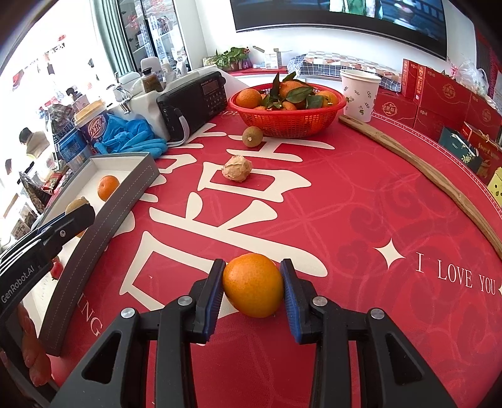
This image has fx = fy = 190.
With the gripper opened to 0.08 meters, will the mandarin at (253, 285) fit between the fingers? yes
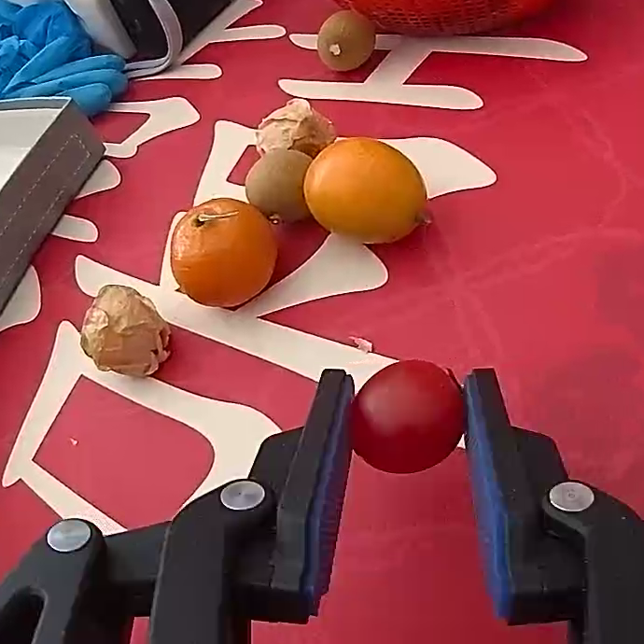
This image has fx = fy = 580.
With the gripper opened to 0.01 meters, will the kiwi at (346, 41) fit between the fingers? no
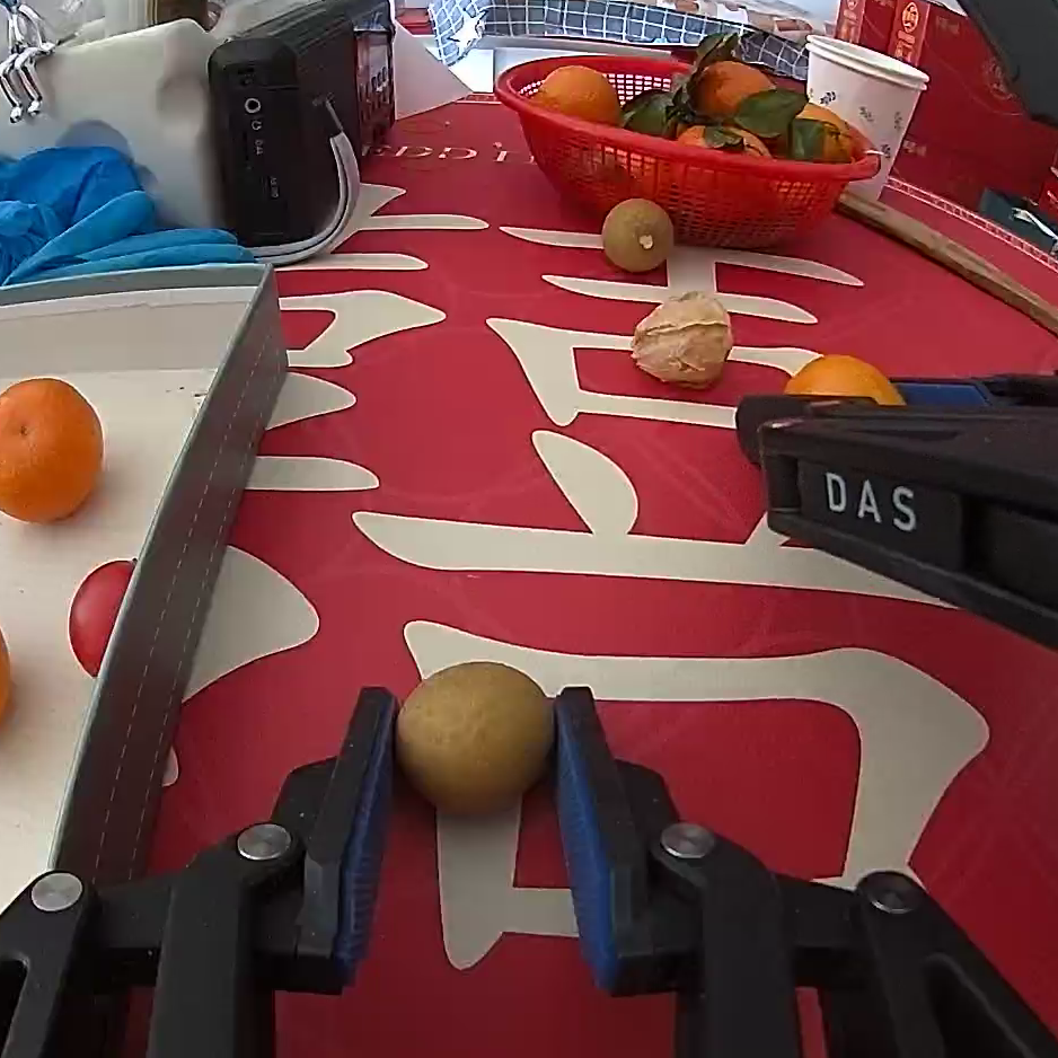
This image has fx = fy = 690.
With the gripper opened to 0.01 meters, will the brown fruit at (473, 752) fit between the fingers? no
